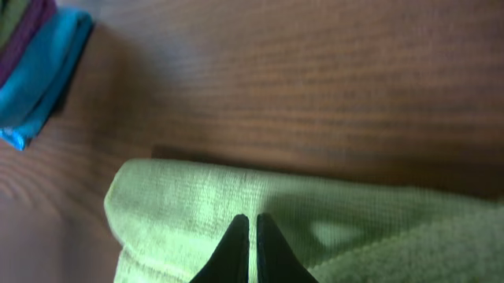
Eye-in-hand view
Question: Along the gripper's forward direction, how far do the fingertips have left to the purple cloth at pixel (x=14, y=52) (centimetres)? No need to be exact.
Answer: About 18 cm

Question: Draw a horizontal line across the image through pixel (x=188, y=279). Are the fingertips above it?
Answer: Yes

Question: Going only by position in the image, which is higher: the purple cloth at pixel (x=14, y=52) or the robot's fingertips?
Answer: The purple cloth at pixel (x=14, y=52)

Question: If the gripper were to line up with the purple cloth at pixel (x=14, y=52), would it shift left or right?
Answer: Left

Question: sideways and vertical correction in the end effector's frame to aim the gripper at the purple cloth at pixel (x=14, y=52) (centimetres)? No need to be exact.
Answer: Left: 23 cm / up: 5 cm

